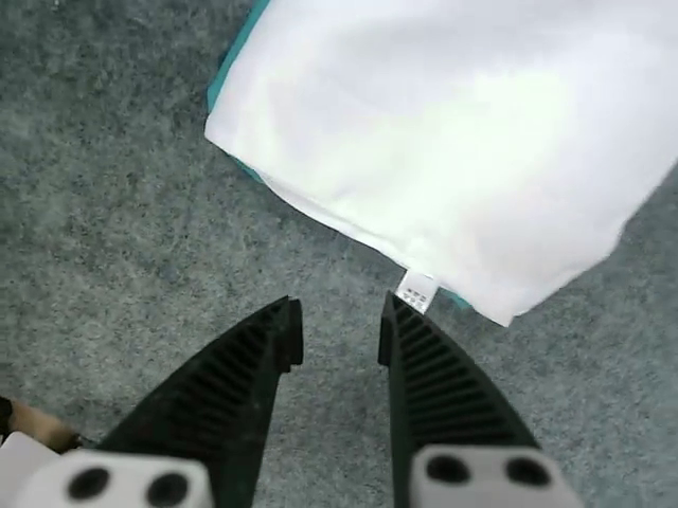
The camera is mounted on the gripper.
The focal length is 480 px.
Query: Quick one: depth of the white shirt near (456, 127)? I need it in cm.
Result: 18.3
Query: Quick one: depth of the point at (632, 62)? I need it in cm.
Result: 17.7
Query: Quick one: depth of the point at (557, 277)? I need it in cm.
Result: 20.0
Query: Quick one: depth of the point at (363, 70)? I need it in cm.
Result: 17.5
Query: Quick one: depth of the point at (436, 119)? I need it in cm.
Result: 18.2
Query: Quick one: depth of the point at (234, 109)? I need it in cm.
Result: 17.7
